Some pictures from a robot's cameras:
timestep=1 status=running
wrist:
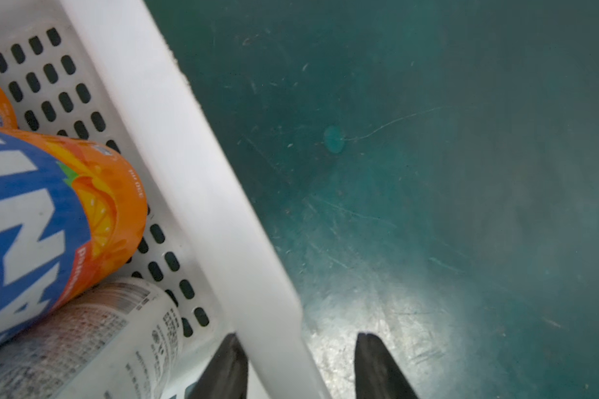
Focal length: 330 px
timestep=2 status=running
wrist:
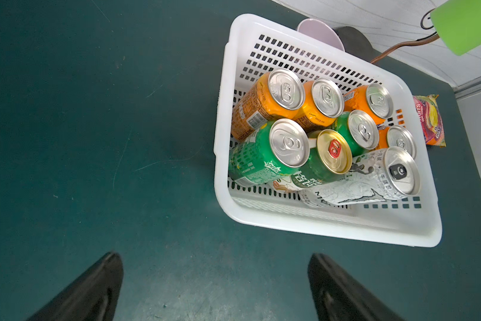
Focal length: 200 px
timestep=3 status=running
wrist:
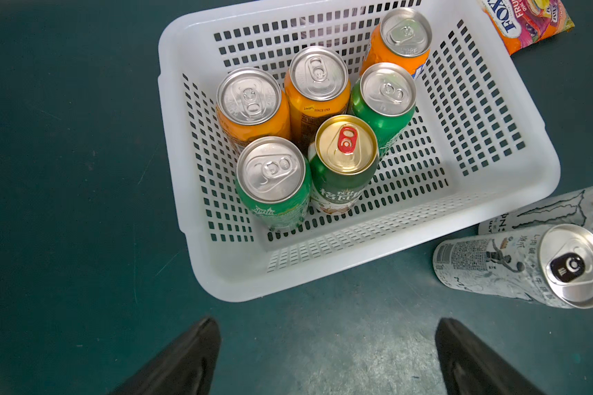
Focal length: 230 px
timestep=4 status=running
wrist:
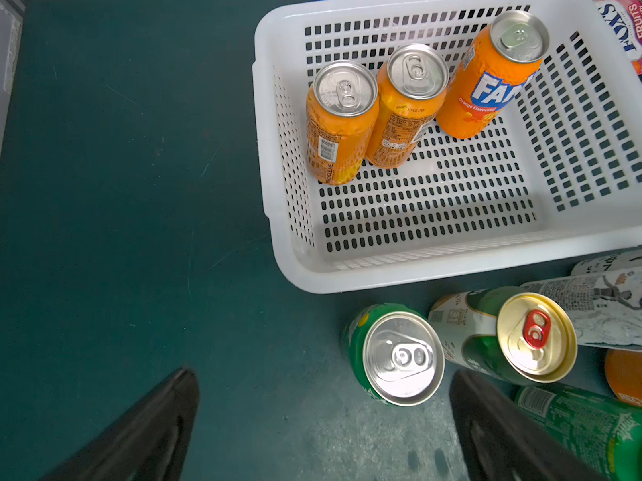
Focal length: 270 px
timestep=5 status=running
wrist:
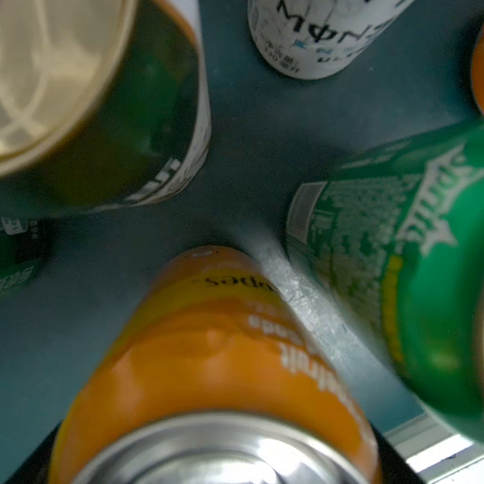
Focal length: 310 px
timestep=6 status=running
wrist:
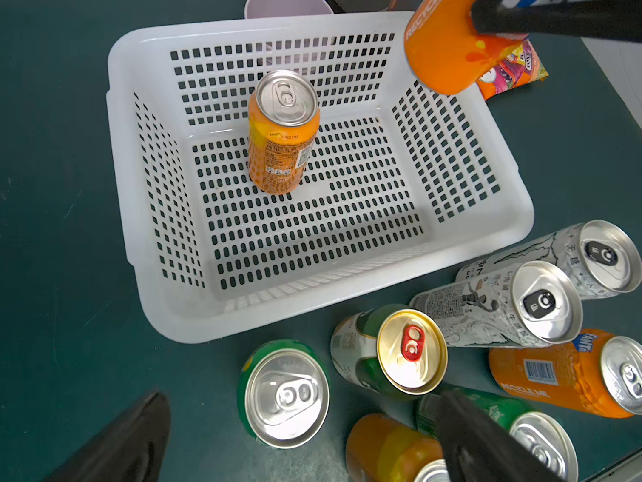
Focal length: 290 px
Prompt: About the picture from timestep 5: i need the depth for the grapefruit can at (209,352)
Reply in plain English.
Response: Depth: 0.056 m.

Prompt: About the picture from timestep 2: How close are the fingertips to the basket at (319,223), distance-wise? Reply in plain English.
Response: Distance is 0.176 m.

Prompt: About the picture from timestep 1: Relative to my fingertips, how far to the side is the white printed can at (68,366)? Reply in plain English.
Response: 0.074 m to the left.

